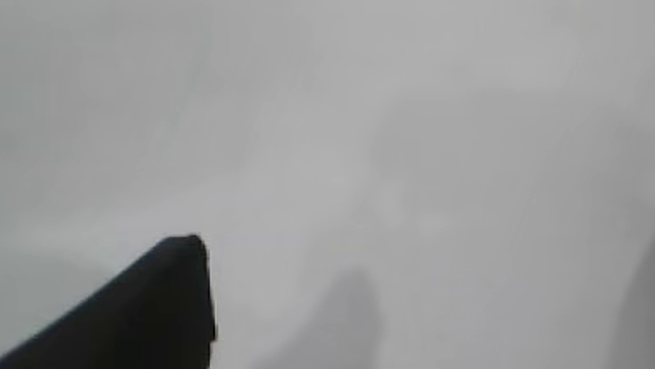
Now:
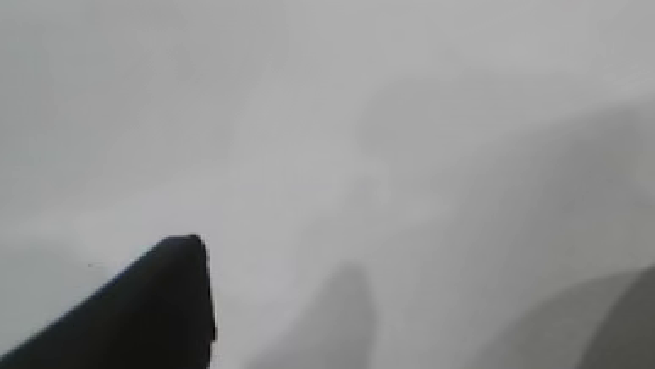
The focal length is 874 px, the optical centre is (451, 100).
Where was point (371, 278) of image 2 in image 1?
[377, 287]
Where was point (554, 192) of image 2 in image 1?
[561, 203]
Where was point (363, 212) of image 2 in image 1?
[369, 221]
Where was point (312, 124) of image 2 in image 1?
[319, 134]
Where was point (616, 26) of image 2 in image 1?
[624, 39]
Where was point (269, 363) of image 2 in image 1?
out of view
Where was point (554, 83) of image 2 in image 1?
[561, 96]
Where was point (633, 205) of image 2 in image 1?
[642, 218]
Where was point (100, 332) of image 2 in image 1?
on the gripper
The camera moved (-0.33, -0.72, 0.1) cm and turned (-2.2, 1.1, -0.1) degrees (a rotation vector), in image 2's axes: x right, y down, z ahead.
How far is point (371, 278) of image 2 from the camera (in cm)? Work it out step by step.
In image 1: (377, 287)
Lens distortion: small
With the camera's turn undone = (377, 287) rotated by (2.2, -1.1, 0.1) degrees = (360, 252)
Disparity in y = 252 − 278 = -26 px
Pixels from centre = 252 − 100 = 152 px
Depth = (focal length × move down − pixels from centre × move ahead) ÷ disparity = (874 × (-0.72) − 152 × 0.1) ÷ (-26) = (-629.28 − 15.2) ÷ (-26) = -644.48 ÷ (-26) = 24.8 cm
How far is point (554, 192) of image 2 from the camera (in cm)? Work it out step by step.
In image 1: (561, 203)
Lens distortion: small
With the camera's turn undone = (561, 203) rotated by (2.2, -1.1, 0.1) degrees = (543, 169)
Disparity in y = 169 − 192 = -23 px
Pixels from centre = 169 − 100 = 69 px
Depth = (focal length × move down − pixels from centre × move ahead) ÷ disparity = (874 × (-0.72) − 69 × 0.1) ÷ (-23) = (-629.28 − 6.9) ÷ (-23) = -636.18 ÷ (-23) = 27.7 cm
